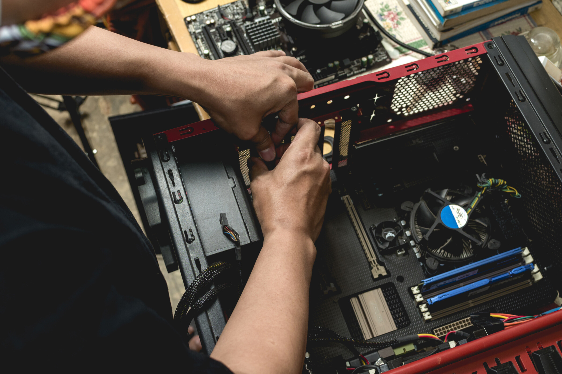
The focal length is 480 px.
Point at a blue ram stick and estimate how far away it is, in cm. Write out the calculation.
Position in the image: (473, 270)
Edges: (419, 289), (528, 251)
Size in the image = √((528 − 419)² + (289 − 251)²) = 115 px
True size ≈ 13.2 cm
Distance from the camera = focal length × true size / size in the image = 480 × 13.2 / 115 = 55.1 cm
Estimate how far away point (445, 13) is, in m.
0.735
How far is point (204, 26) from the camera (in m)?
0.785
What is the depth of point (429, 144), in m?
0.619
